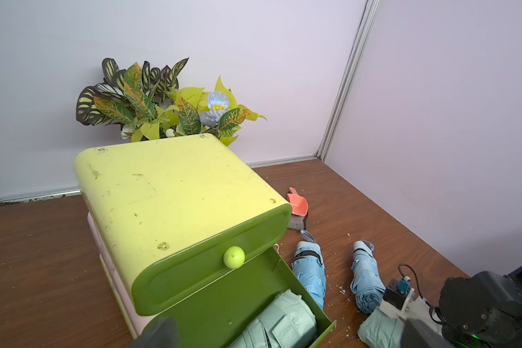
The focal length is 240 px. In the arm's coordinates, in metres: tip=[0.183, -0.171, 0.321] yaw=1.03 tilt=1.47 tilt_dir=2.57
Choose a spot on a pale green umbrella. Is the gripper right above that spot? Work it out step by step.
Pale green umbrella: pixel (275, 329)
Spot straight below the gripper: below the image
Offset right in the image: about 0.039 m
Offset up in the image: about 0.106 m
Image right, in the arm's axes = (cos(yaw), sin(yaw)) = (cos(1.03), sin(1.03)) = (0.515, 0.857)
Image up, in the arm's axes = (-sin(yaw), cos(yaw)) = (-0.857, 0.515)
Move = offset right * image right + offset up * image up = 0.039 * (0.515, 0.857) + 0.106 * (-0.857, 0.515) = (-0.071, 0.088) m
Goal = tip + move = (0.183, -0.171) + (-0.071, 0.088) = (0.112, -0.083) m
Distance to move = sqrt((-0.071)^2 + 0.088^2) = 0.113 m
Lined up (within 0.02 m)? 0.113 >= 0.02, so no
